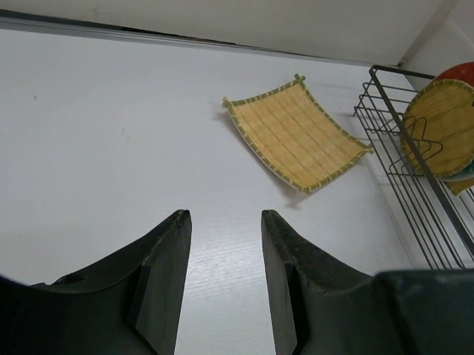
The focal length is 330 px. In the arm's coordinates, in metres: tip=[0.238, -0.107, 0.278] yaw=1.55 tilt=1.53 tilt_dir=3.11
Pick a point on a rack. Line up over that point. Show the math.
Rack: at (459, 231)
Where the gripper would land: (156, 336)
Offset right in the picture ≈ 0.382 m
Offset up in the picture ≈ 0.138 m
Picture right, in the arm's axes = (cos(yaw), sin(yaw)) = (cos(1.55), sin(1.55)) = (0.021, 1.000)
Picture up, in the arm's axes = (-sin(yaw), cos(yaw)) = (-1.000, 0.021)
Move = offset right × picture right + offset up × picture up = 0.382 × (0.021, 1.000) + 0.138 × (-1.000, 0.021) = (-0.130, 0.385) m
Target = tip + move = (0.238, -0.107) + (-0.130, 0.385) = (0.108, 0.278) m
Length of the move = √((-0.130)² + 0.385²) = 0.406 m
Lined up to begin with (within 0.02 m)? 0.406 ≥ 0.02, so no
